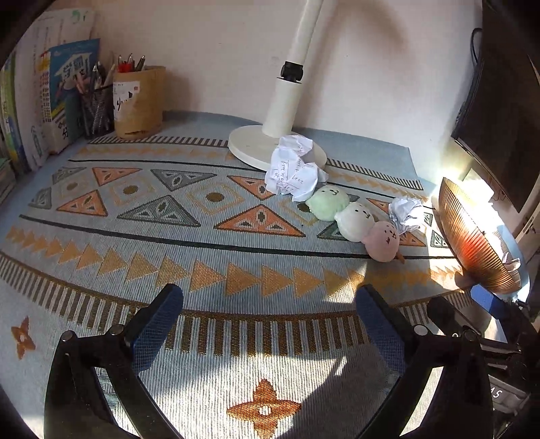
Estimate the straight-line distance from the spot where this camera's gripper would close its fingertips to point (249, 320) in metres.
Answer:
0.033

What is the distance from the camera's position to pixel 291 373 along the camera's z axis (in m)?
0.110

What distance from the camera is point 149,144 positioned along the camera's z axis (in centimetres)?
27.1

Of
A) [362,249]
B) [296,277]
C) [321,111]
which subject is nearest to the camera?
[296,277]

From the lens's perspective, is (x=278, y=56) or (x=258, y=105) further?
(x=258, y=105)

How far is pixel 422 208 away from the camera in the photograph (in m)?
0.223

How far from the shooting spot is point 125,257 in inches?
5.50

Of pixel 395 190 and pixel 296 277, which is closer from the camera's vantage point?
pixel 296 277

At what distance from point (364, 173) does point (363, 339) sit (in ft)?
0.998

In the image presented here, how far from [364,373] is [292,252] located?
0.123 m

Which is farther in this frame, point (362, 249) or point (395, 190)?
point (395, 190)

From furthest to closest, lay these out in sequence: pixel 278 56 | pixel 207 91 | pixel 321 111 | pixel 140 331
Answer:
pixel 321 111 → pixel 207 91 → pixel 278 56 → pixel 140 331

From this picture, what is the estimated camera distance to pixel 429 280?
193 mm

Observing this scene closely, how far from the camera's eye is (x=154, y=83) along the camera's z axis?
232 millimetres

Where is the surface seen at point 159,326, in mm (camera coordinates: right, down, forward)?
(-48, 45, 75)

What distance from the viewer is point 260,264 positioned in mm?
167

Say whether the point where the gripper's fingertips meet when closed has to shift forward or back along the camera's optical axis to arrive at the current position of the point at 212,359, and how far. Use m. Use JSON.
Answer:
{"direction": "back", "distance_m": 0.023}

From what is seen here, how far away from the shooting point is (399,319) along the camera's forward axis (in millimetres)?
68

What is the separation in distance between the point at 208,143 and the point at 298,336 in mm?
294

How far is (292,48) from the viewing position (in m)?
0.225

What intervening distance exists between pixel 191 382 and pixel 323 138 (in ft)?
1.418

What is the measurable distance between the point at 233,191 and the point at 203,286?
119 millimetres

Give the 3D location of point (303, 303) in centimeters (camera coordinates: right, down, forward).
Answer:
(2.8, 6.0, 15.0)

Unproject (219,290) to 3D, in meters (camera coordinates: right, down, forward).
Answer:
(-0.035, 0.047, 0.144)

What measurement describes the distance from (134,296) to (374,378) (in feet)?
0.621

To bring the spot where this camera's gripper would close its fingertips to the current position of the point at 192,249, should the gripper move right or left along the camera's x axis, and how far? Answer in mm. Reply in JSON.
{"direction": "left", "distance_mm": 62}

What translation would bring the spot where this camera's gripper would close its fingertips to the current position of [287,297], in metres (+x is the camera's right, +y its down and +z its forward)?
(0.015, 0.020, 0.021)
